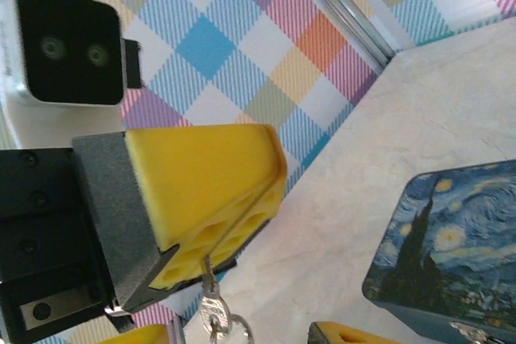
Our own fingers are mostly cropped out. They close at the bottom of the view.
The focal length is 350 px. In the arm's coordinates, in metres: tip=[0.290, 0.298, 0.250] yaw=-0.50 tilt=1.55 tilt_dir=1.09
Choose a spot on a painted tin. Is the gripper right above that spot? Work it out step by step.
Painted tin: pixel (452, 238)
Going straight down, the gripper lands: below the picture
Gap right in the picture ≈ 0.064 m
Gap up in the picture ≈ 0.146 m
Picture right, in the arm's axes = (cos(yaw), sin(yaw)) = (cos(-0.50), sin(-0.50)) = (0.878, -0.479)
Picture up, in the arm's axes = (-sin(yaw), cos(yaw)) = (0.479, 0.878)
Move = gap right * picture right + gap up * picture up = 0.064 * (0.878, -0.479) + 0.146 * (0.479, 0.878) = (0.126, 0.098) m
New position = tip + move = (0.290, 0.298) + (0.126, 0.098) = (0.416, 0.396) m
Length of the move = sqrt(0.126^2 + 0.098^2) = 0.160 m
Lined up (within 0.02 m)? 0.160 >= 0.02, so no
